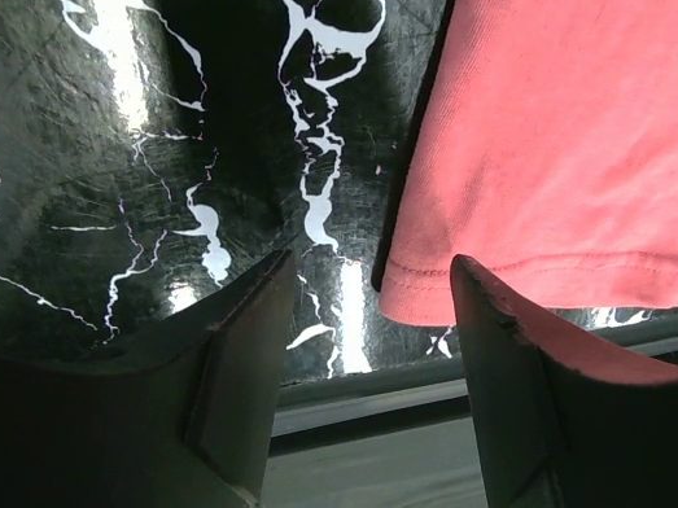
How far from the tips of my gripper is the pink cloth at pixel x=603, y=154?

~8.5 cm

